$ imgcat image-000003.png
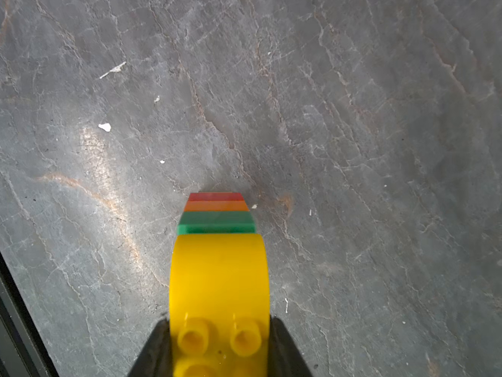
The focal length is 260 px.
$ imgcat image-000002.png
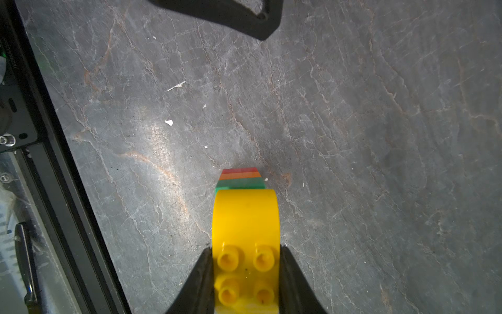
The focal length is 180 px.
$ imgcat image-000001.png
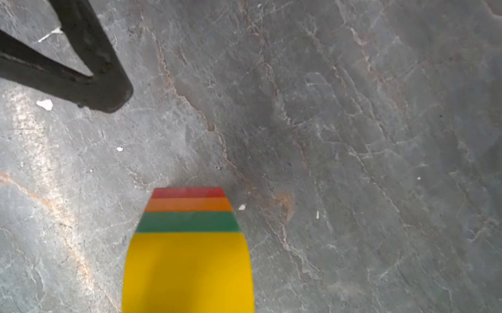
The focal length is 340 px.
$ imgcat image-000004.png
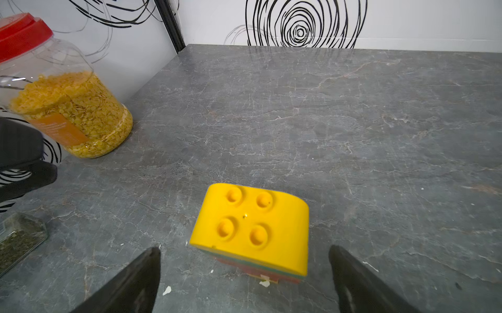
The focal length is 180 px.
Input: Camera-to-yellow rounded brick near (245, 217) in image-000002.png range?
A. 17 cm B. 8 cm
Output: B.
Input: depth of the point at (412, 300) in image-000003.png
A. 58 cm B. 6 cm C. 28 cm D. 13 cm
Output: C.
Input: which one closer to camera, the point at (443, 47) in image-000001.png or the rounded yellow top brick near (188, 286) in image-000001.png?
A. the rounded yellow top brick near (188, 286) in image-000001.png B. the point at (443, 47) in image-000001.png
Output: A.
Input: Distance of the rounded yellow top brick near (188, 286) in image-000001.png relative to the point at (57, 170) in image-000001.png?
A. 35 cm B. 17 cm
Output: B.
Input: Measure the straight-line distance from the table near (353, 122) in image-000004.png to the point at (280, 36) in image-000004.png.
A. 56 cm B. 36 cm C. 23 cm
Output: B.
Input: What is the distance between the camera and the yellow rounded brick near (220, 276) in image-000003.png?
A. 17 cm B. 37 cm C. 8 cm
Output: C.
